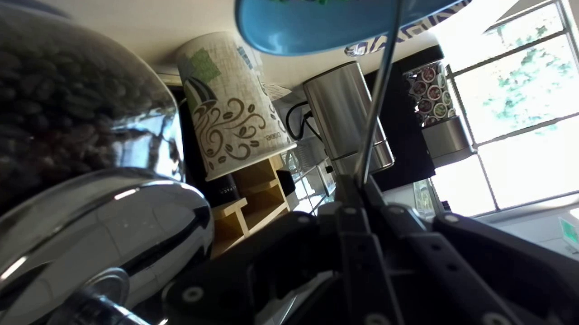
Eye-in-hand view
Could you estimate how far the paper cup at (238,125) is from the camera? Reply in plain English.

That's 270 mm.

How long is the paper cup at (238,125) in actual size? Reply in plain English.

My estimate is 113 mm.

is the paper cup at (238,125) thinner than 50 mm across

no

